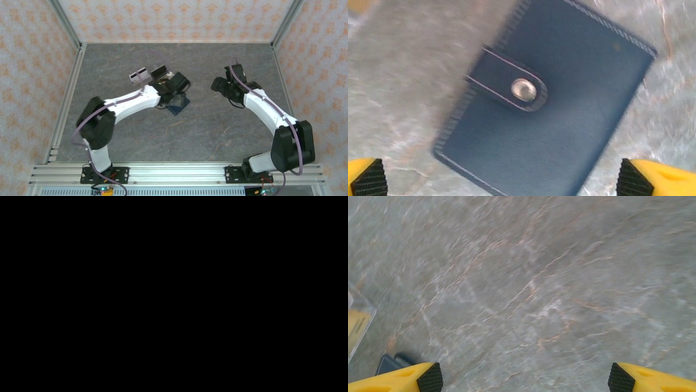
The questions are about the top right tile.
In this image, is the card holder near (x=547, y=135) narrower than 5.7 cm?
no
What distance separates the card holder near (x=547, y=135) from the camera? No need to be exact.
From the viewpoint of this photo, the card holder near (x=547, y=135) is 16 cm away.
